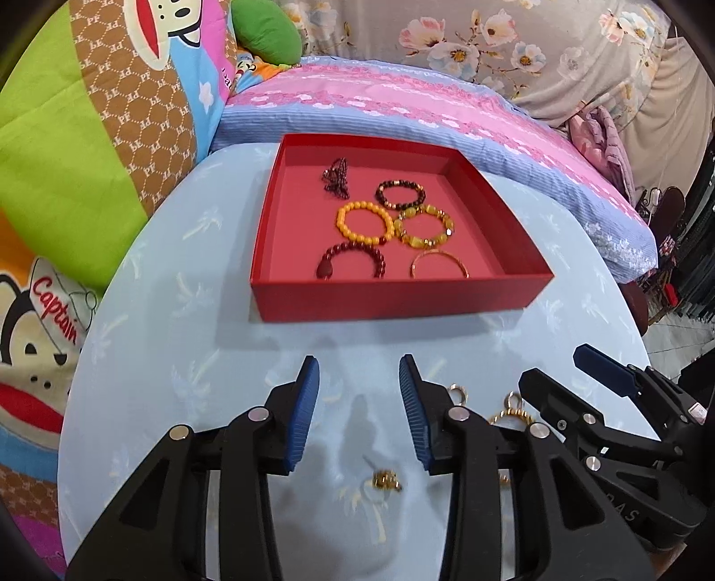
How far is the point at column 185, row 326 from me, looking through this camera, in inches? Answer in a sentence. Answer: The camera is 7.1 inches from the point at column 185, row 326.
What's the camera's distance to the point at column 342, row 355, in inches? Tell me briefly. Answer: Somewhere near 7.4 inches.
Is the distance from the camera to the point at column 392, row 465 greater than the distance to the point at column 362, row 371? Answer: Nope
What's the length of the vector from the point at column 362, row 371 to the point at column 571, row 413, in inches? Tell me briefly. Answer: Approximately 5.3 inches.
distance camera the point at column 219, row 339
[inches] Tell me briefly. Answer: 7.1 inches.
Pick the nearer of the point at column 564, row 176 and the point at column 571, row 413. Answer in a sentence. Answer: The point at column 571, row 413 is nearer the lens.
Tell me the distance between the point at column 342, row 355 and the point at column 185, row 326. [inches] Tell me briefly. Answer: Close to 4.8 inches.
